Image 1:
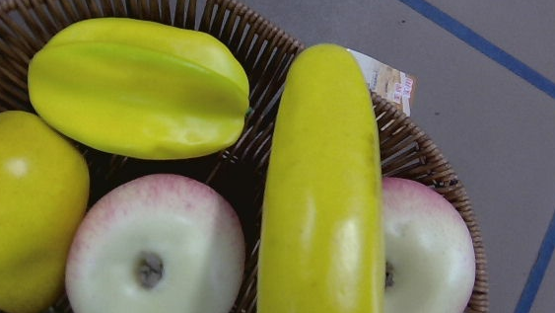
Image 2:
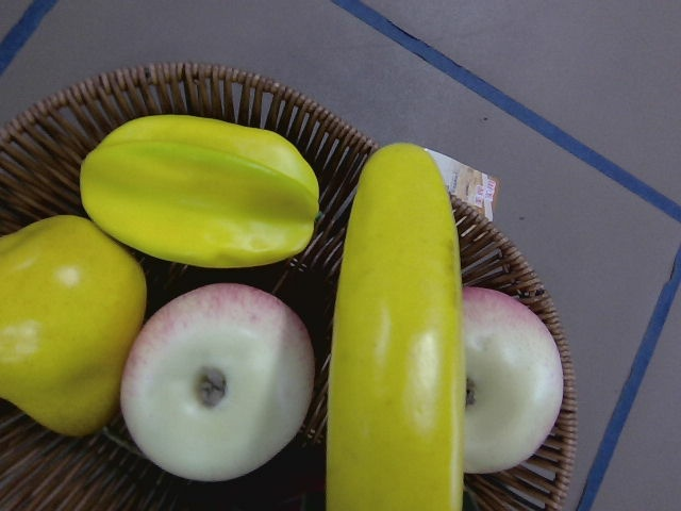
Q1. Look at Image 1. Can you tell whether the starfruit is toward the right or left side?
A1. left

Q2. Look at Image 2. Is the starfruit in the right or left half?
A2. left

